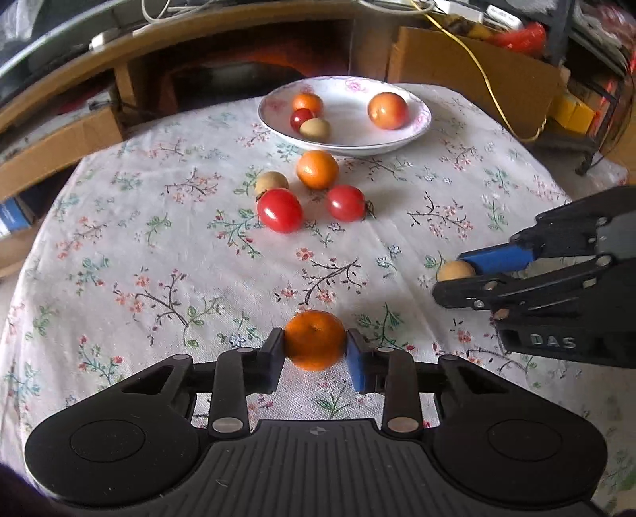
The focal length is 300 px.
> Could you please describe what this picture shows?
Two black grippers are handling small round items on a table with a floral cloth, where a dish and several red, orange and tan fruits are also set out.
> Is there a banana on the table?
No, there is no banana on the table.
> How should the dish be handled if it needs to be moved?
It should be kept level and gripped gently by the rim so that its contents do not roll out.
> Please tell me whether the cardboard box near (469,72) or the surface at (83,242) is farther from the camera.
the cardboard box near (469,72)
